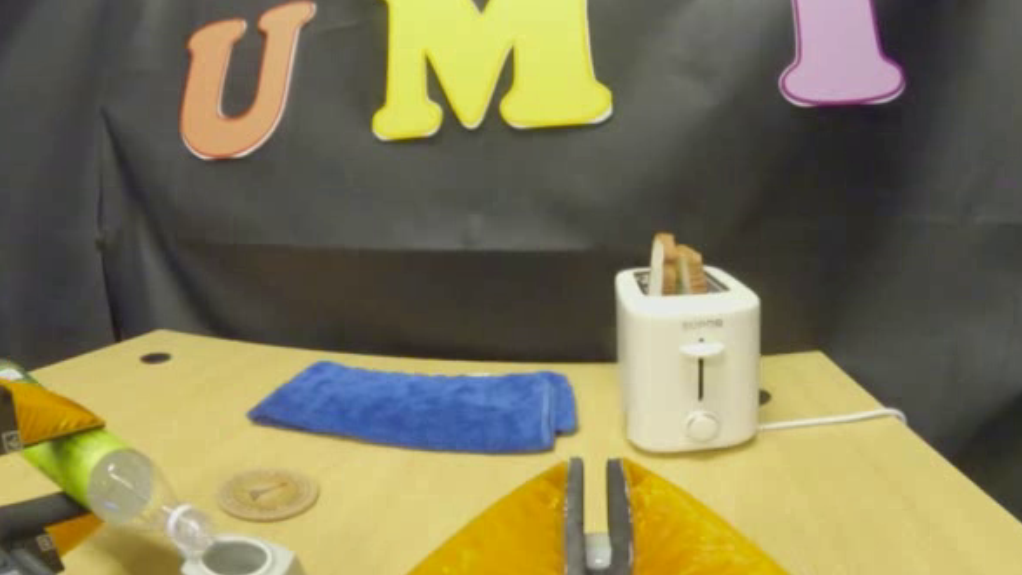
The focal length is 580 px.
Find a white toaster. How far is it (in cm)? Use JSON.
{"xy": [685, 359], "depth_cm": 47.1}
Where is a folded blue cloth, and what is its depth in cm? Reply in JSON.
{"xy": [413, 408], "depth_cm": 61.6}
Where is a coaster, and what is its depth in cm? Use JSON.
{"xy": [267, 493], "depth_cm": 40.7}
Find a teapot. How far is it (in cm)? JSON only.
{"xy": [242, 572], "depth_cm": 23.0}
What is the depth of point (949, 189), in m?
0.591
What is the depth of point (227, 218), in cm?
87.5
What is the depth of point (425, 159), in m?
0.782
